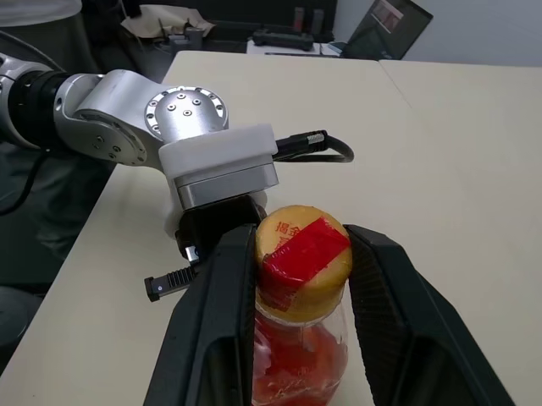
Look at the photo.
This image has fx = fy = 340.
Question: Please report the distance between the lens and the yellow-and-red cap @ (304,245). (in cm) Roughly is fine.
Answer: 9 cm, roughly.

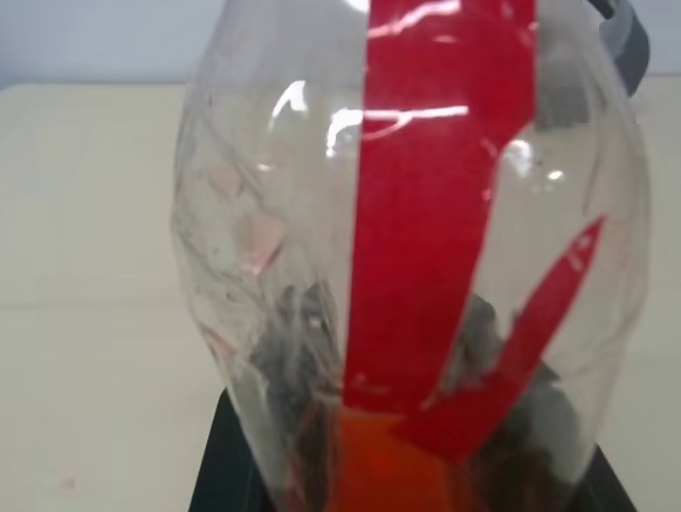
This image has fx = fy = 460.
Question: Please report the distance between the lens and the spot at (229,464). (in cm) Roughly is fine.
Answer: 6 cm, roughly.

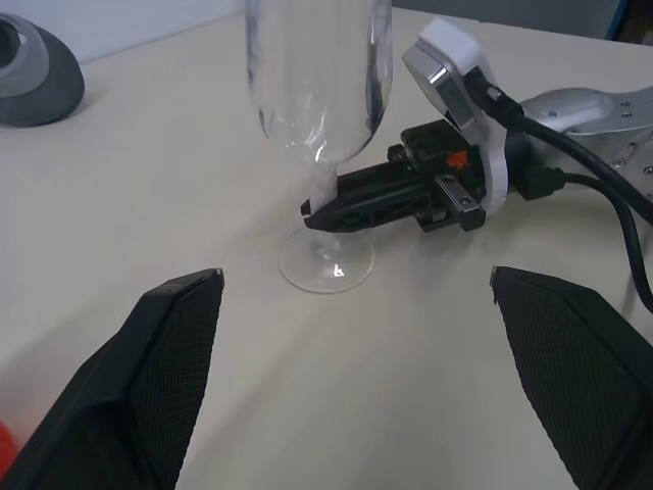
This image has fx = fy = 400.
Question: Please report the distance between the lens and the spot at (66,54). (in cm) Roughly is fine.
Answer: 44 cm, roughly.

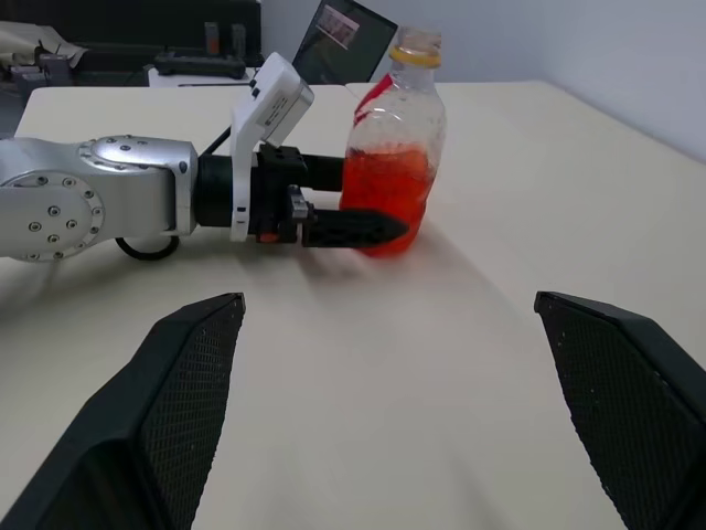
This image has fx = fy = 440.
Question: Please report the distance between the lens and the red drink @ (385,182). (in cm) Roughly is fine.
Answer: 32 cm, roughly.

